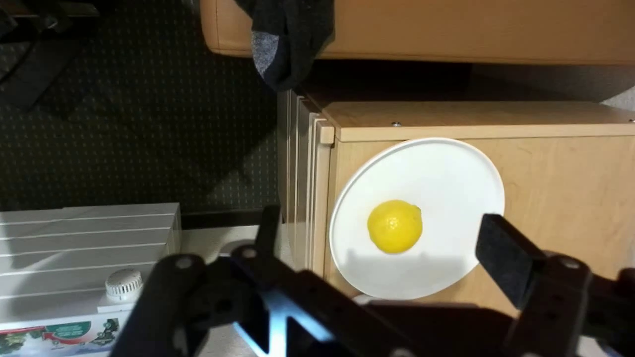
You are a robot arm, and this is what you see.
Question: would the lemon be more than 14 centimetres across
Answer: No

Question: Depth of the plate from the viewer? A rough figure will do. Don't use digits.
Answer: Fifty-two centimetres

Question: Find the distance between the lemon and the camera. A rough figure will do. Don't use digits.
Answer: Forty-six centimetres

